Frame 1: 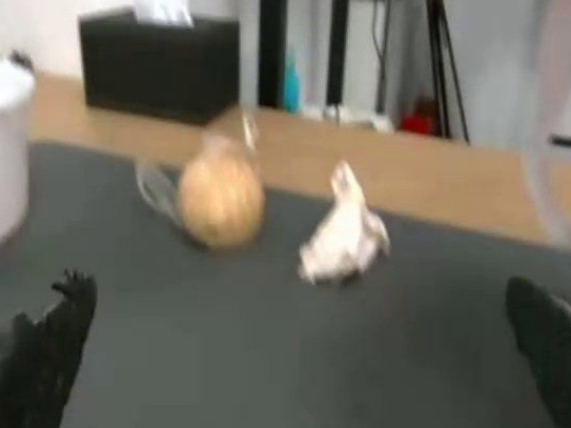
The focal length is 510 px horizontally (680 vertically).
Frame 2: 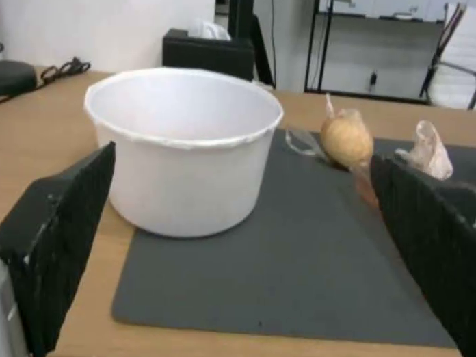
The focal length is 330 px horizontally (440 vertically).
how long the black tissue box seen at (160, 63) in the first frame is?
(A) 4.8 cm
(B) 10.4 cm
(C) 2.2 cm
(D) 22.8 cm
D
